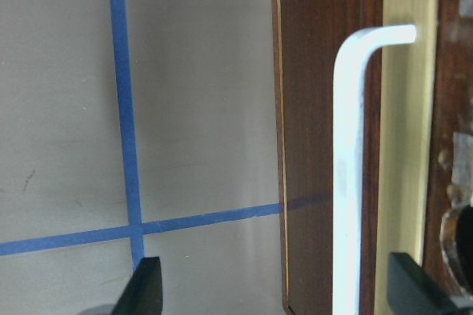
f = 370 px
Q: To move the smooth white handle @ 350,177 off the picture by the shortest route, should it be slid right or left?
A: right
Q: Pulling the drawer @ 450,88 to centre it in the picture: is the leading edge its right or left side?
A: left
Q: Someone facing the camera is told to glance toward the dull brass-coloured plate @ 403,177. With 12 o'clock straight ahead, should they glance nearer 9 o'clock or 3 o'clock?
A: 9 o'clock
